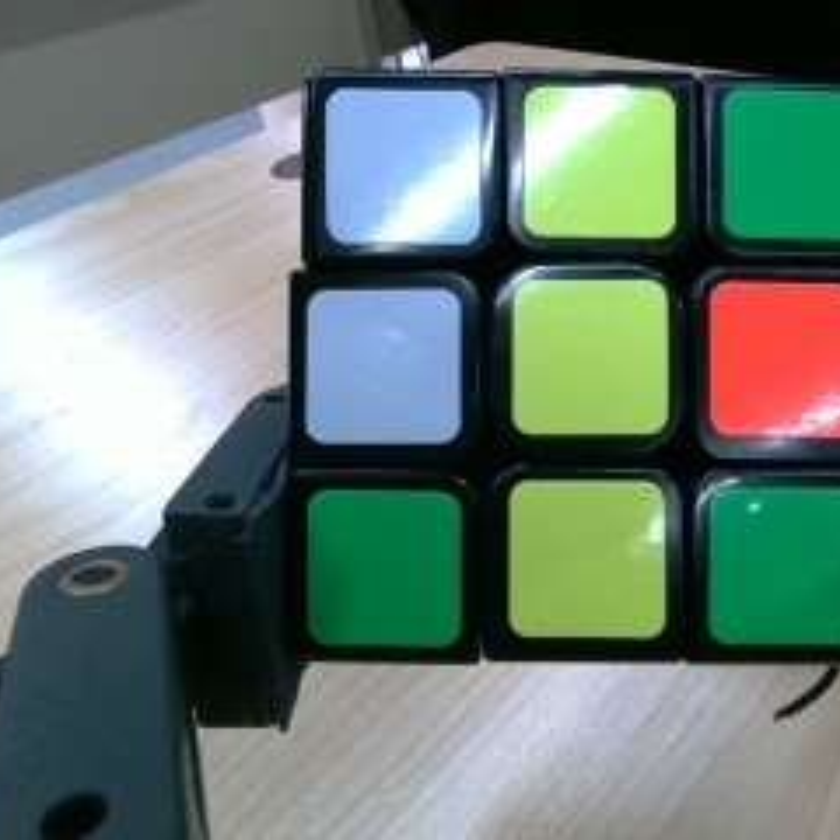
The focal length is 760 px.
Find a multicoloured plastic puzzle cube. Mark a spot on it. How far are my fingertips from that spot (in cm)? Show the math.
Where the fingertips would meet: pixel (543, 469), depth ≈ 11.4 cm
Multicoloured plastic puzzle cube: pixel (586, 281), depth ≈ 7.7 cm
Forward = object depth − fingertip depth = 7.7 − 11.4 = -3.7 cm
Right of the fingertips ≈ 0.1 cm
Down from the fingertips ≈ -2.1 cm
Straight-line distance = √(forward² + right² + down²) = √((-3.7)² + 0.1² + (-2.1)²) = 4.3 cm
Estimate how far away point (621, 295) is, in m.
0.077
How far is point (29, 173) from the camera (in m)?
1.400
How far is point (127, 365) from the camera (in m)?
0.312
